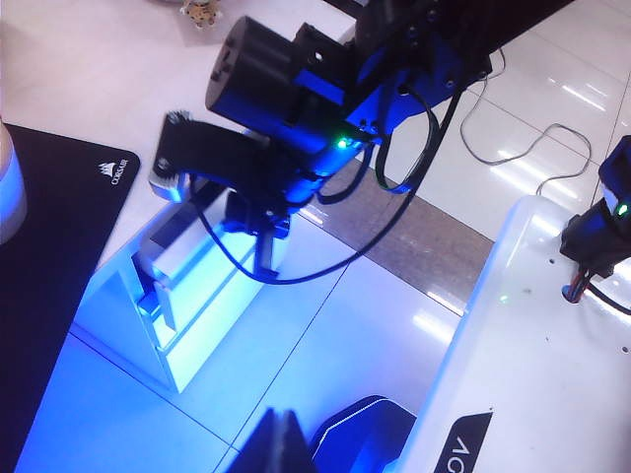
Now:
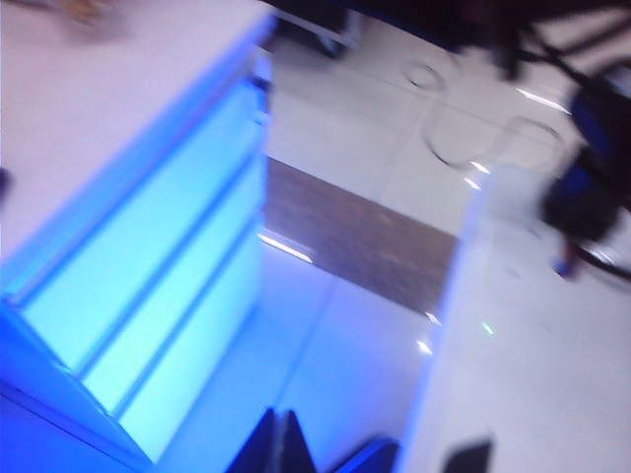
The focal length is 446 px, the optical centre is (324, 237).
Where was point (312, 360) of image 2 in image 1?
[324, 324]
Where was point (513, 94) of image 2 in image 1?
[552, 95]
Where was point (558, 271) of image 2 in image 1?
[568, 298]
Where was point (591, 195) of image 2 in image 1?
[605, 242]
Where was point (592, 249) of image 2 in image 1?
[599, 284]
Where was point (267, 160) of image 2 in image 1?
hidden
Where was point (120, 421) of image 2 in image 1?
[167, 356]
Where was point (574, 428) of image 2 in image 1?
[555, 422]
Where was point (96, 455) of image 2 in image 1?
[128, 379]
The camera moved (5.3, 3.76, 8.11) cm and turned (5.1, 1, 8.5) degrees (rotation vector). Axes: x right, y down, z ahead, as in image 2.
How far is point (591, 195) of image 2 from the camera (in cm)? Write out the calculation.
Match in image 1: (605, 242)
Lens distortion: small
Without the rotation = (605, 242) rotated by (-5.1, -1, -8.5) degrees = (595, 241)
Disparity in y = 241 - 195 = 46 px
Pixels from centre = 241 - 237 = 4 px
Depth = (focal length · move down - pixels from centre · move ahead) / disparity = (446 · 3.76 - 4 · 8.11) / 46 = (1676.96 - 32.44) / 46 = 1644.52 / 46 = 35.8 cm
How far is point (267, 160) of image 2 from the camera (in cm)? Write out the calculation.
Match in image 1: hidden, so can't triangulate
Depth by eye ≈ 143.0 cm
